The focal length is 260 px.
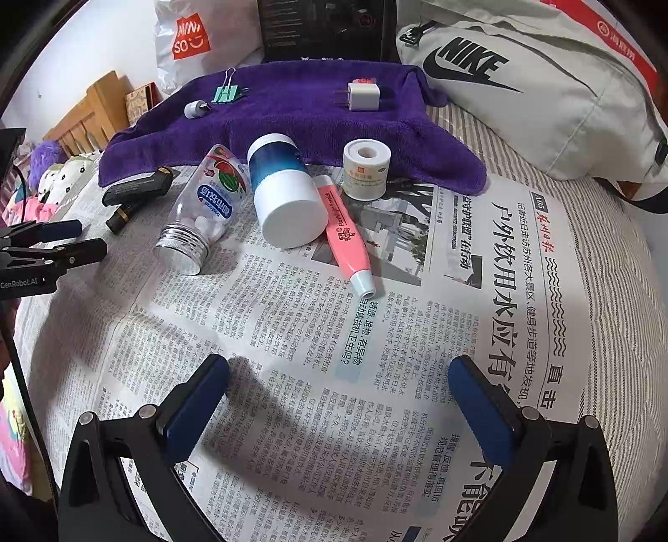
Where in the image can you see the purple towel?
[301, 112]

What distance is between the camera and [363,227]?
0.482 feet

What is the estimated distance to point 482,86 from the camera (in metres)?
0.183

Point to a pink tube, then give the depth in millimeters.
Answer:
(344, 233), 130 millimeters

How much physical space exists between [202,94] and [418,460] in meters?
0.468

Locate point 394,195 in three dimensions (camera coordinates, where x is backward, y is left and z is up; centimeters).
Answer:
(-16.0, -3.6, 5.8)

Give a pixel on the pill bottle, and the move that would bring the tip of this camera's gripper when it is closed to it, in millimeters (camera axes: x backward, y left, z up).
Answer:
(205, 208), offset (3, 77, 79)

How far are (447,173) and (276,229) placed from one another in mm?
119

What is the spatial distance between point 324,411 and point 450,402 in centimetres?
5.4

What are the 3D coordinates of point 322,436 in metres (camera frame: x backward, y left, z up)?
(-0.090, 0.007, -0.061)

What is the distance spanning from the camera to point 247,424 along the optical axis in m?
0.092

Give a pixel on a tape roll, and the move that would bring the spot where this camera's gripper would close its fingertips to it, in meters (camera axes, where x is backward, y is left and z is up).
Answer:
(366, 168), offset (-0.006, -0.014, 0.102)

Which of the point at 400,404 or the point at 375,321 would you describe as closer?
the point at 400,404

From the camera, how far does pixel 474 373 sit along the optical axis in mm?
85

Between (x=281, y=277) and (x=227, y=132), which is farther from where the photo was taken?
(x=227, y=132)

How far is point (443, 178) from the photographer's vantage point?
0.157 meters

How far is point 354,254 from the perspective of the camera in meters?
0.125

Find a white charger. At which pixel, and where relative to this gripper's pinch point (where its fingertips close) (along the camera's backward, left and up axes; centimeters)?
(363, 96), offset (-6.8, -2.2, 21.6)

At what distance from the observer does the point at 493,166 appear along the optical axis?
0.184 meters

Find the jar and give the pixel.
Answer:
[284,187]

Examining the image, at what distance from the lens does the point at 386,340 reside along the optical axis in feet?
0.370

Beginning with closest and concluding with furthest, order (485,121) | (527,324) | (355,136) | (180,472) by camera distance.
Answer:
(180,472) → (527,324) → (355,136) → (485,121)

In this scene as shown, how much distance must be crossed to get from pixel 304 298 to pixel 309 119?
0.120 m
